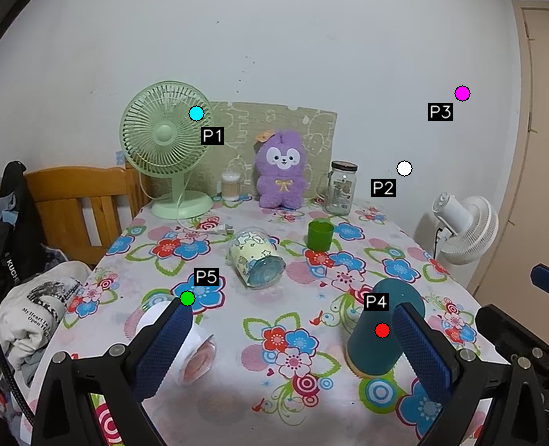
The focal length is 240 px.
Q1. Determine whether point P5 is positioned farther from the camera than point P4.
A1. yep

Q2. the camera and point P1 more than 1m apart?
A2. nope

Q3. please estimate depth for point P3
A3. approximately 0.656m

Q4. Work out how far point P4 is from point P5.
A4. approximately 0.265m

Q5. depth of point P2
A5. approximately 0.779m

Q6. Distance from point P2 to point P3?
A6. approximately 0.477m

